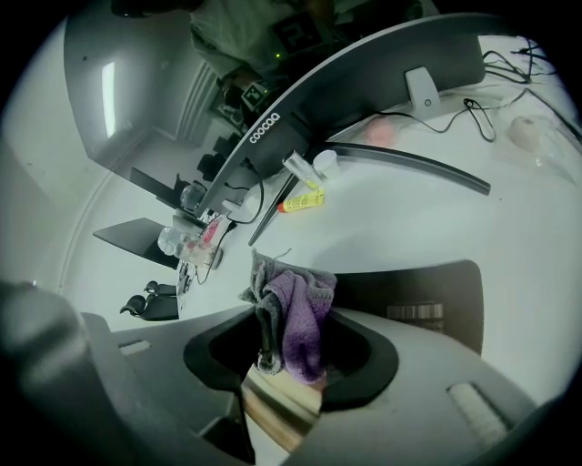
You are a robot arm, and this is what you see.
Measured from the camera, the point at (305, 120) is 6.6 in away.
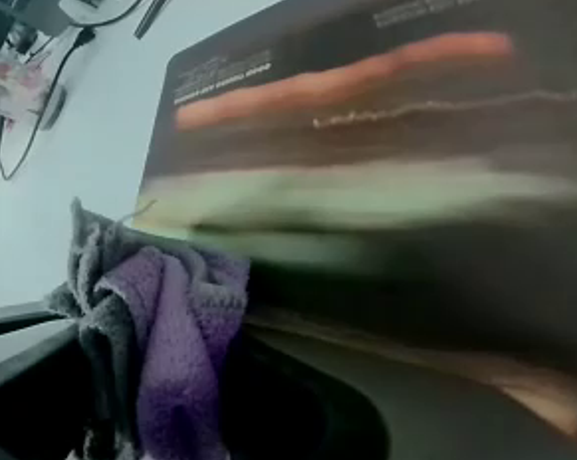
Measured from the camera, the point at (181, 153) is 6.3 in away.
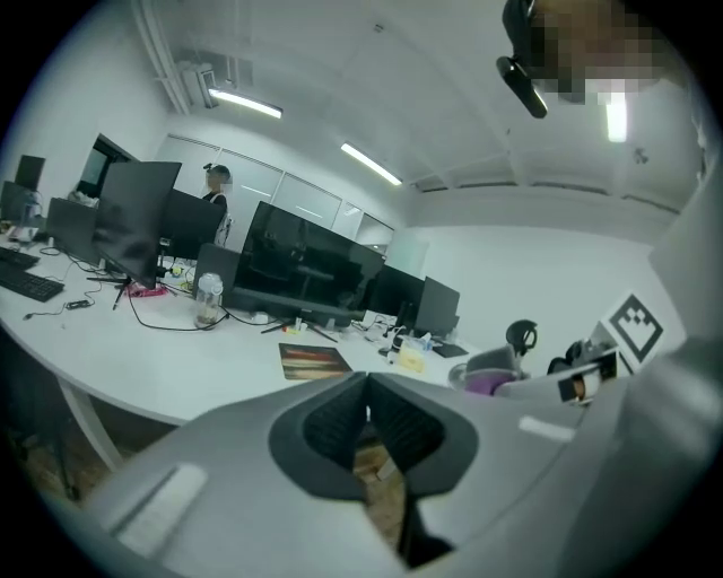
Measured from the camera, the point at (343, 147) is 86.4 in away.
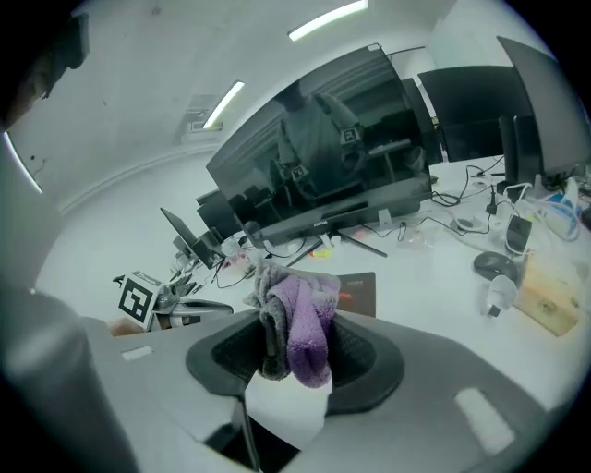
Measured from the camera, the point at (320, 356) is 2.8 in away.
